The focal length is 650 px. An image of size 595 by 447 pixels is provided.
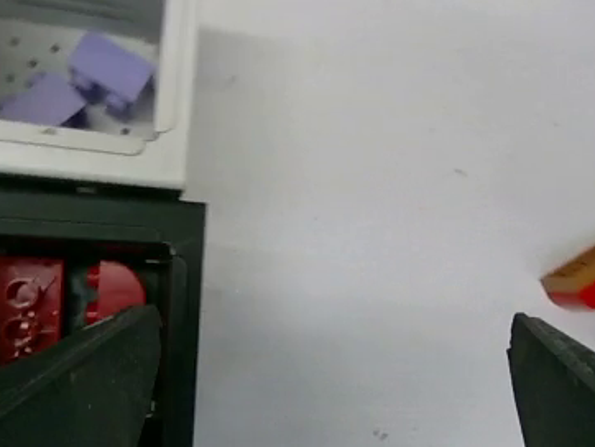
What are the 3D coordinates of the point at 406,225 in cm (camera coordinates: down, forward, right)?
(0.2, 37.3, 6.4)

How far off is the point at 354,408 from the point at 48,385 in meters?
0.275

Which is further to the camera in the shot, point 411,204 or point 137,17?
point 411,204

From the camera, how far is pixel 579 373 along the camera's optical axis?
9.8 centimetres

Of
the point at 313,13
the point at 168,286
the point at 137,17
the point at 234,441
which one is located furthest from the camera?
the point at 313,13

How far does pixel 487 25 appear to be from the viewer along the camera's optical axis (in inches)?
15.80

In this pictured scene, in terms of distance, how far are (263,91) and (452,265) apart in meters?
0.148

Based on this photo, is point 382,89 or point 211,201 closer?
point 211,201

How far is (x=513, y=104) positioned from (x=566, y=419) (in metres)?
0.328

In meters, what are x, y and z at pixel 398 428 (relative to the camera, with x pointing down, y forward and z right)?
(0.117, 0.360, 0.058)

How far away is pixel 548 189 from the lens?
399 millimetres

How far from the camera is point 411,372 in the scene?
36.4 centimetres

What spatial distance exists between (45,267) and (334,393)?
0.537 feet

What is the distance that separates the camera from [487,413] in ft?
1.223

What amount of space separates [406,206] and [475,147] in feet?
0.197

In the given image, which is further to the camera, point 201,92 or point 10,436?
point 201,92

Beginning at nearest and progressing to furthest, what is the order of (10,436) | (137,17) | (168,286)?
1. (10,436)
2. (168,286)
3. (137,17)

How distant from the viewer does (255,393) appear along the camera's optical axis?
1.126ft

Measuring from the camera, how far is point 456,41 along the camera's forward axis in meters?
0.394

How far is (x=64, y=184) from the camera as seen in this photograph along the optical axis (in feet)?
0.701

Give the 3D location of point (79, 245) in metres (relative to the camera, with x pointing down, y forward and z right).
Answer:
(0.008, 0.224, -0.073)

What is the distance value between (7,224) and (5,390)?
11.7 centimetres

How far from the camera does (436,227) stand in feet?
1.239
